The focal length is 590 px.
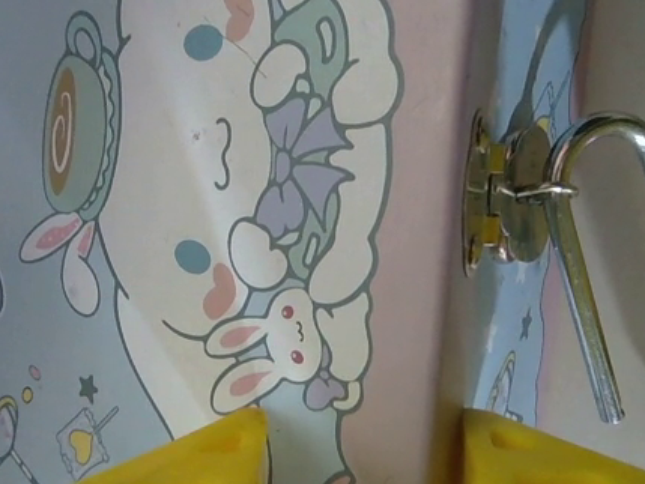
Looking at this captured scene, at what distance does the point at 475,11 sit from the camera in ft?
0.22

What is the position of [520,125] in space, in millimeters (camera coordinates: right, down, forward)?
(30, -18, 89)

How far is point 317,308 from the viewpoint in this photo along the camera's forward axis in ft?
0.26

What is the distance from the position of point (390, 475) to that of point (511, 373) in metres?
0.04

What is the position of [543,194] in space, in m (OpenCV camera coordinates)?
(0.034, -0.007, 0.090)

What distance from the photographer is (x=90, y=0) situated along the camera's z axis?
0.342 ft

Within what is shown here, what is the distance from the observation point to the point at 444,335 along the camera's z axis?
7.3 cm

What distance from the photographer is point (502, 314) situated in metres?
0.10

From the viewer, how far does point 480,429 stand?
3.23 inches

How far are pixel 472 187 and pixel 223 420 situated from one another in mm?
49

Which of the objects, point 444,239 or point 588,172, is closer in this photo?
point 444,239

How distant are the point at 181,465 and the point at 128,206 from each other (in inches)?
1.82

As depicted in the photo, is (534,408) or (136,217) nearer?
(136,217)

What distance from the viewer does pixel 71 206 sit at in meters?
0.11

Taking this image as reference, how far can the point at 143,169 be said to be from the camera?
0.329 feet

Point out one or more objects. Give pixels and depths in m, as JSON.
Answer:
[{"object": "pastel tin", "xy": [178, 166], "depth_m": 0.095}]

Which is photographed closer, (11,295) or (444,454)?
(444,454)
